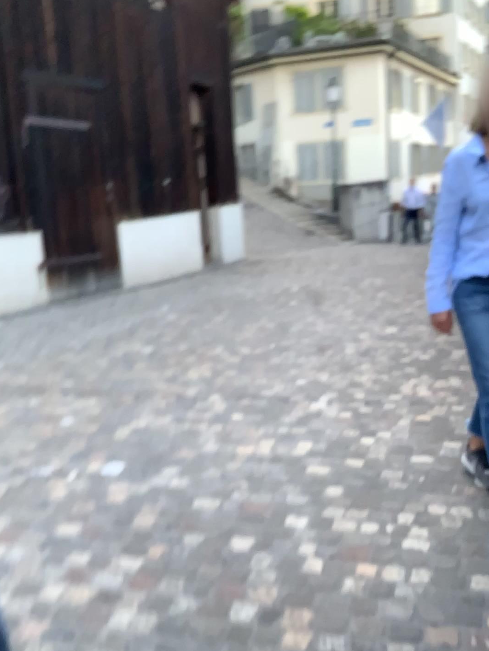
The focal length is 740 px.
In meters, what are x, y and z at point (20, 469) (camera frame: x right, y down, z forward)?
(-1.06, 0.69, 3.55)

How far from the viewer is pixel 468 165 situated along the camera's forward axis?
2702 mm

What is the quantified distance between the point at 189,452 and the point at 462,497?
53.5 inches

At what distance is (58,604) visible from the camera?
2.40 m

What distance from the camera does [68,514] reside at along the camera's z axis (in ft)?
9.97

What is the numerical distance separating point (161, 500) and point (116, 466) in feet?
1.60

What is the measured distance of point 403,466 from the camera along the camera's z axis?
10.8ft

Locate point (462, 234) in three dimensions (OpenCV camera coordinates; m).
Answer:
(0.79, -0.33, 2.69)

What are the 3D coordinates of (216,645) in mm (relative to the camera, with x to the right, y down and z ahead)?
(-80, 921, 2111)

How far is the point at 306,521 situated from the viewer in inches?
111

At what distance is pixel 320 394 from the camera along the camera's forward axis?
4.45 m

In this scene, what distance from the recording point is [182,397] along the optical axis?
15.0 ft

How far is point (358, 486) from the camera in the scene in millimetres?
3106

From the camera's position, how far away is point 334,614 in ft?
7.26
